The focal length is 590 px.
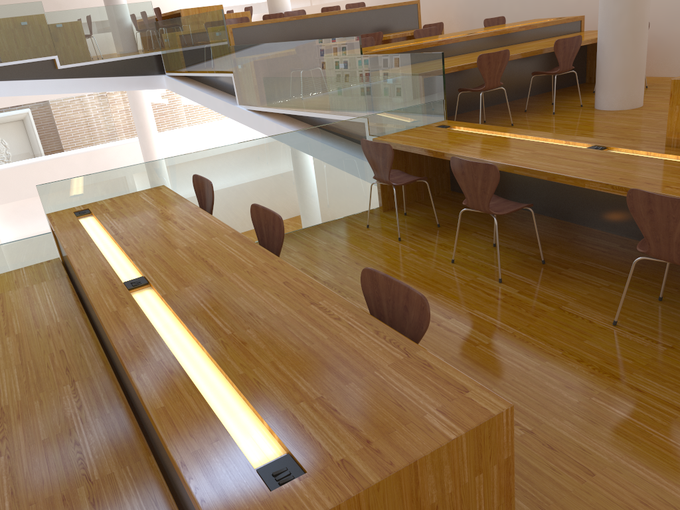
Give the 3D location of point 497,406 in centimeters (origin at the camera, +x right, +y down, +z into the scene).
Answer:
(39, 38, 146)

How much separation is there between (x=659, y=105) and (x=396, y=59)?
2.54 m

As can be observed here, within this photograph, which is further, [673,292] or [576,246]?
[576,246]

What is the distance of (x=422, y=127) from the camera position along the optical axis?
4808mm

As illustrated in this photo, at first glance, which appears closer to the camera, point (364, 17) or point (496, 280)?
point (496, 280)

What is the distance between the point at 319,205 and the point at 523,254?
1680mm

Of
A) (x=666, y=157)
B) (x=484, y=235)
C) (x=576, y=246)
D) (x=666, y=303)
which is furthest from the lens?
(x=484, y=235)

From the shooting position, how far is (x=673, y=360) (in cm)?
253

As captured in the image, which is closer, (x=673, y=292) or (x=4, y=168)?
(x=673, y=292)

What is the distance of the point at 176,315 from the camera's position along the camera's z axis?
85.2 inches

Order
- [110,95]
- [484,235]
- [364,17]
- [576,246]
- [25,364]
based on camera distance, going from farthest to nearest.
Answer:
1. [110,95]
2. [364,17]
3. [484,235]
4. [576,246]
5. [25,364]

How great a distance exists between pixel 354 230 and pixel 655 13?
16.4ft

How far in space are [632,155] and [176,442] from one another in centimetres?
296

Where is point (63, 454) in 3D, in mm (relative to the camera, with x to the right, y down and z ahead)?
(-933, 673, 1986)

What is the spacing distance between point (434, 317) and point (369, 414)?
169 centimetres

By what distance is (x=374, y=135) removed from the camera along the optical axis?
472cm

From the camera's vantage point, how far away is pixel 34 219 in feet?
45.6

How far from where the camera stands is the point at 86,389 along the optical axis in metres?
2.34

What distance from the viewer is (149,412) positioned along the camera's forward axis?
162 cm

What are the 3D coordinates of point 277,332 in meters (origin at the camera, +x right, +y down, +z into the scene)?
(-0.21, 0.26, 1.94)

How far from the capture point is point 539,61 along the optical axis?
6.80m

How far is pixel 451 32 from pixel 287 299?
8777mm

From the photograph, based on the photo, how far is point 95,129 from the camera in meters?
13.9
